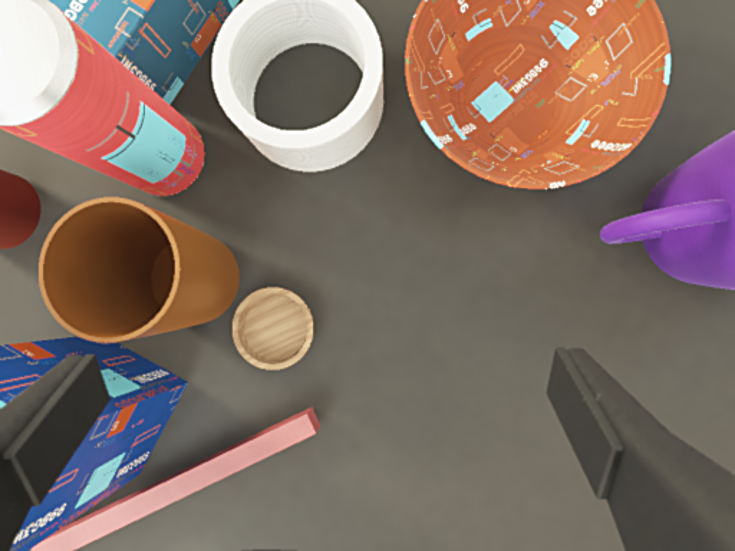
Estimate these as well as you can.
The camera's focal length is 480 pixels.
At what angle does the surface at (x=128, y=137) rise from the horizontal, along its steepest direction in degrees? 90°
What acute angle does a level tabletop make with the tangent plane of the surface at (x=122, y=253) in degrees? 87°
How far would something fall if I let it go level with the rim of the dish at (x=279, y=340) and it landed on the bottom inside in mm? 9 mm
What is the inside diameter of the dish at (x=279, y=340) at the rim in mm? 43 mm
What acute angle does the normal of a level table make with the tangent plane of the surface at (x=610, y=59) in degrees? 39°
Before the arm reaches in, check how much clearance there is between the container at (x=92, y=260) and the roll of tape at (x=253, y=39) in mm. 59 mm
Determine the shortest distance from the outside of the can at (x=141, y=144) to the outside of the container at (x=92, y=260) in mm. 23 mm
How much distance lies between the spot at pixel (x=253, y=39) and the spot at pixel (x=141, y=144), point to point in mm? 97 mm
